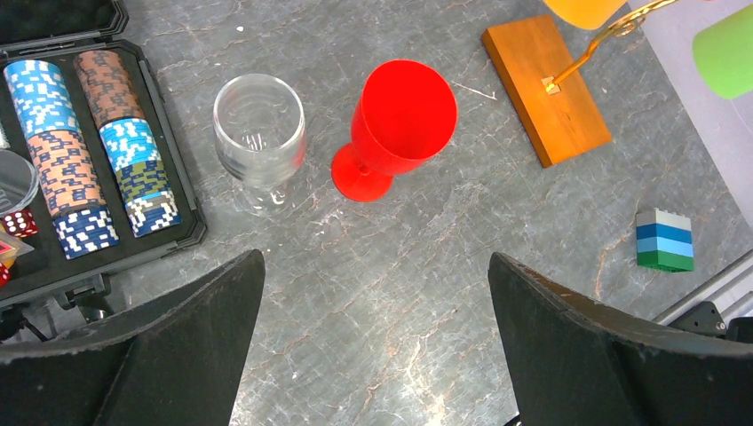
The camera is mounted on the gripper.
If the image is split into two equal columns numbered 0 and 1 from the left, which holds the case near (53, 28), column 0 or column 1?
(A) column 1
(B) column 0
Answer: B
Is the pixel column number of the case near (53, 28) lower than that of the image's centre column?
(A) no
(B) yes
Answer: B
